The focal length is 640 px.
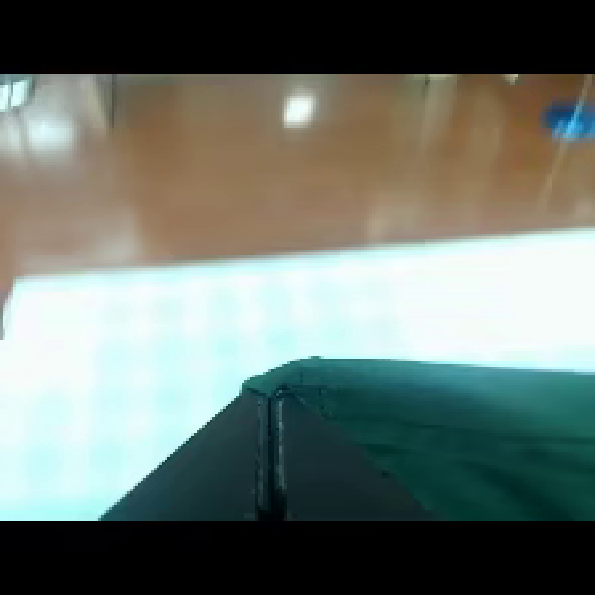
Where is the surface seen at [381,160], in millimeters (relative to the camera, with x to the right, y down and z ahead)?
(183, -259, 1123)

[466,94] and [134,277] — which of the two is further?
[466,94]

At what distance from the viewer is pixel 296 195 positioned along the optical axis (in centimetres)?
106.7

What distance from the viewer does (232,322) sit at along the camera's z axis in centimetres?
88.6

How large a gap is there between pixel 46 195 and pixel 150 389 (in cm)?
46.1

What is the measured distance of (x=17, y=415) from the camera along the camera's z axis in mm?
798

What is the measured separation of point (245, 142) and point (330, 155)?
0.159 meters

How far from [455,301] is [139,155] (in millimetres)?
619

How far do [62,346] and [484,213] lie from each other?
67.7cm

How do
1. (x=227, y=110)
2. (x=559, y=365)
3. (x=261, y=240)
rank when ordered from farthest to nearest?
(x=227, y=110)
(x=261, y=240)
(x=559, y=365)

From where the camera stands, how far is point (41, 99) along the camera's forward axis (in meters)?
1.284

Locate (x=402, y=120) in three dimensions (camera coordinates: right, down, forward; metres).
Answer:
(0.235, -0.352, 1.200)

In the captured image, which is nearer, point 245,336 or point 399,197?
point 245,336

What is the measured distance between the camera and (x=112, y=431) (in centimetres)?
77.8

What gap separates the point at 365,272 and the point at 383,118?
41.1 centimetres

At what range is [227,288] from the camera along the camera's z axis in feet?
3.056

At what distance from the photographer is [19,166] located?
114.0 cm

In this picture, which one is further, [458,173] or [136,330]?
[458,173]

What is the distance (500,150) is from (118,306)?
2.357 ft

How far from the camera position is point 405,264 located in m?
0.955

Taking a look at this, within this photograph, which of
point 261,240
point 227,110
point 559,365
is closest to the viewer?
point 559,365

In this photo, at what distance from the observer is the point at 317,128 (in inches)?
46.88

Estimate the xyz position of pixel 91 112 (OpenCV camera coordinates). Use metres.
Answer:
(-0.362, -0.381, 1.245)
